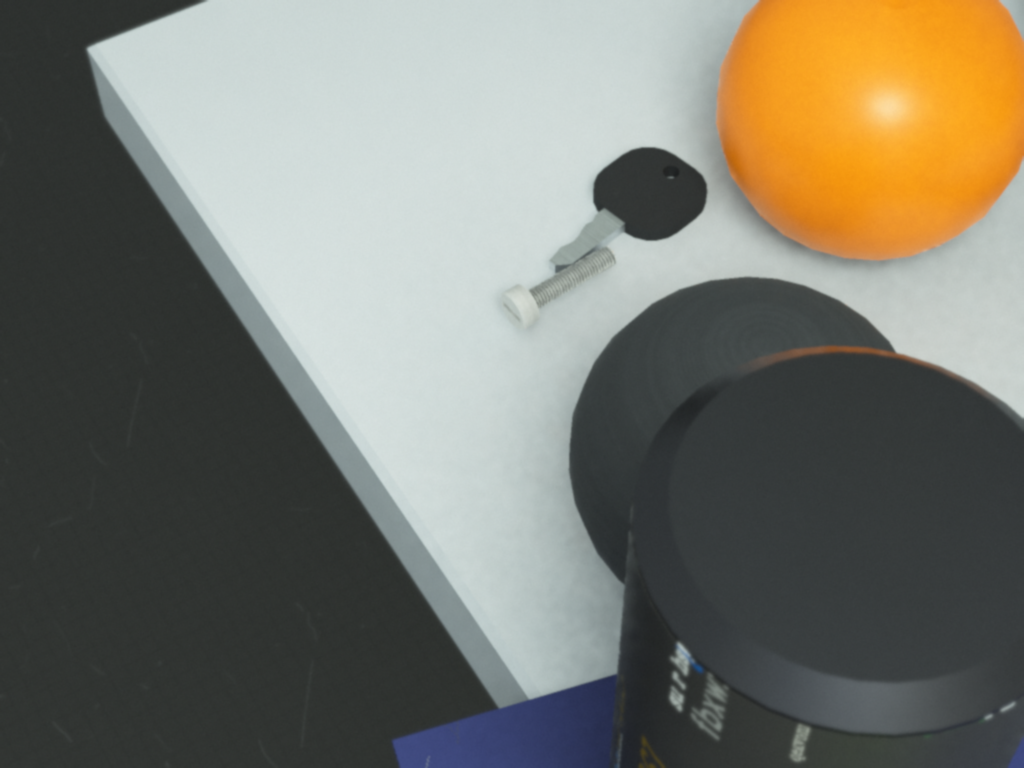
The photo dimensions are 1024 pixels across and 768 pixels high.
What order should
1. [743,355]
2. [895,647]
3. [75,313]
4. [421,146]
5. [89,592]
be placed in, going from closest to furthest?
1. [895,647]
2. [743,355]
3. [421,146]
4. [89,592]
5. [75,313]

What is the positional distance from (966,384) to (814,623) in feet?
0.128

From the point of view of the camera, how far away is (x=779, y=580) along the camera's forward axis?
19.4cm

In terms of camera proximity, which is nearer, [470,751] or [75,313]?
[470,751]

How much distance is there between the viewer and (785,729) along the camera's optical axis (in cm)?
19.1

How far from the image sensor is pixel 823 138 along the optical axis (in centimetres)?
35.9

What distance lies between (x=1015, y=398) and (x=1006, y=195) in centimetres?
6.0

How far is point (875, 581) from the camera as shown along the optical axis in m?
0.194

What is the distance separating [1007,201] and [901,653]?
0.810 ft

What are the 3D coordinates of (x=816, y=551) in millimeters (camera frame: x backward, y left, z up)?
(-197, -34, -19)

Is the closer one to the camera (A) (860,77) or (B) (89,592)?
(A) (860,77)

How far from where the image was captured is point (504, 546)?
1.169 ft

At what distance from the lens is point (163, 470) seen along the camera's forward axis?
1130 mm

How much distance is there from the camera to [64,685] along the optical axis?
103.8 centimetres

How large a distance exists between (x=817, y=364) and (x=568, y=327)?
0.591 feet

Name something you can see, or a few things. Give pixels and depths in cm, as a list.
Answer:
- bolt (557,285): 39.0 cm

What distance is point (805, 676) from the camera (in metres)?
0.188

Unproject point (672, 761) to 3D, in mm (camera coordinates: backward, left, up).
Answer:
(-216, -20, -47)
